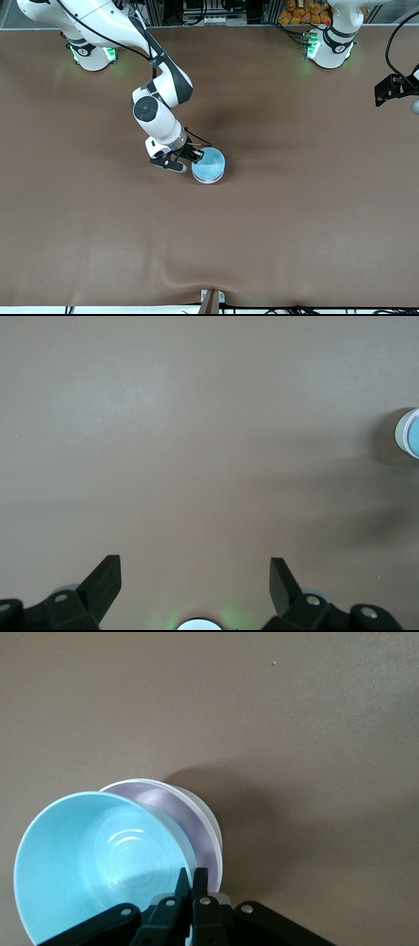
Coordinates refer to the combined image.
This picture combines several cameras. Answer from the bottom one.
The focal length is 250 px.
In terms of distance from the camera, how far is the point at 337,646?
0.172 metres

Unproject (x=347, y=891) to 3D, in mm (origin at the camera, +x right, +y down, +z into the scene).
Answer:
(105, 79, 193)

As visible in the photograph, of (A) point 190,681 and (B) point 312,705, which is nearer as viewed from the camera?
(B) point 312,705

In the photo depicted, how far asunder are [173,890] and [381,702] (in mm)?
191

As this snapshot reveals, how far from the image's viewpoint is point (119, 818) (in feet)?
0.575

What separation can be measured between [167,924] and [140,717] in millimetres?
174

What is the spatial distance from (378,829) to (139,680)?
222mm

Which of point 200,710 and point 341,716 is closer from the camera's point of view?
point 341,716

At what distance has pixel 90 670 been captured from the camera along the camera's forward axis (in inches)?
8.93

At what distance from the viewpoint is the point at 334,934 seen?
7.88 inches

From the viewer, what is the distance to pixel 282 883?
0.675 ft

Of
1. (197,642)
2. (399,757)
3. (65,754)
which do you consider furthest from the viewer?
(65,754)

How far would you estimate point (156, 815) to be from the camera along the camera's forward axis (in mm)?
143

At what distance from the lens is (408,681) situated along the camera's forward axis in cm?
16.3

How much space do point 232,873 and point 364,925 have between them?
10.7 centimetres

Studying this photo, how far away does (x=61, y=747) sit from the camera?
0.247 m

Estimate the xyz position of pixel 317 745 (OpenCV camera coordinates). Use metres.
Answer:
(0.078, -0.033, 0.185)
